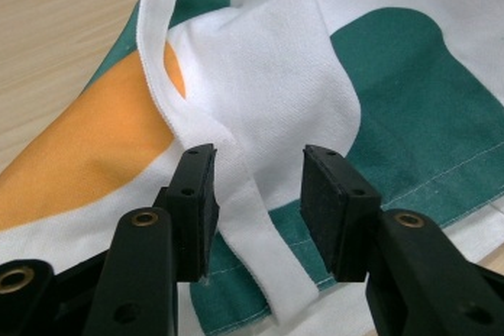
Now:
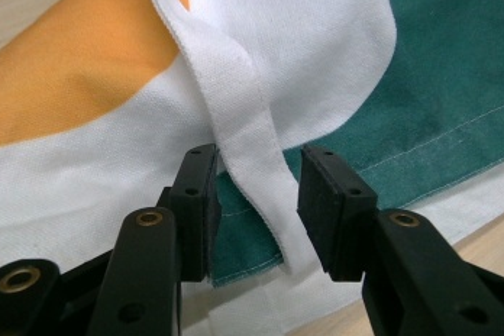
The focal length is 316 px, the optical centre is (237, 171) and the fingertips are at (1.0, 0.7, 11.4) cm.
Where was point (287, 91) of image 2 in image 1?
[268, 163]
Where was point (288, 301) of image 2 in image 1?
out of view
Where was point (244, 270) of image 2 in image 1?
[235, 322]
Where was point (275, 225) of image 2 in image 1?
[263, 280]
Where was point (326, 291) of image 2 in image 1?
out of view
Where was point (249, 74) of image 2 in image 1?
[234, 152]
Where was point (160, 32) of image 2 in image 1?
[160, 117]
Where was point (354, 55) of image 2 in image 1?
[326, 127]
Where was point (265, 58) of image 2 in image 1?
[248, 136]
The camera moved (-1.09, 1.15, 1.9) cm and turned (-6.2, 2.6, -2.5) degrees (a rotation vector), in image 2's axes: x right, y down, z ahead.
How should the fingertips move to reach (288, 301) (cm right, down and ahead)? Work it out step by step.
Same point in image 1: out of view, so can't triangulate
Depth by eye ≈ 14.5 cm
Right of the camera = (x - centre x) × depth / focal length = (288 - 237) × 14.5 / 316 = 2.3 cm
Down from the camera = (y - centre y) × depth / focal length = (301 - 171) × 14.5 / 316 = 6.0 cm
Offset = (right, down, depth) - fingertips = (2.3, 6.0, 14.5) - (1.0, 0.7, 11.4) = (1.3, 5.3, 3.1) cm
If I closed now, would that point be between the fingertips? no
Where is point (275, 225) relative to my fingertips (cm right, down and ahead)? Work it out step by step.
Same point in image 1: (263, 280)
Lens distortion: small
Without the rotation = (263, 280) rotated by (6.2, -2.6, 2.5) degrees = (244, 243)
Disparity in x = 244 - 275 = -31 px
Pixels from centre = 244 - 237 = 7 px
Depth = (focal length × move right - pixels from centre × move ahead) / disparity = (316 × (-1.09) - 7 × 1.9) / (-31) = (-344.44 - 13.3) / (-31) = -357.74 / (-31) = 11.5 cm
Right of the camera = (x - centre x) × depth / focal length = (275 - 237) × 11.5 / 316 = 1.4 cm
Down from the camera = (y - centre y) × depth / focal length = (225 - 171) × 11.5 / 316 = 2.0 cm
Offset = (right, down, depth) - fingertips = (1.4, 2.0, 11.5) - (1.0, 0.7, 11.4) = (0.4, 1.3, 0.1) cm
If I closed now, would that point be between the fingertips? maybe
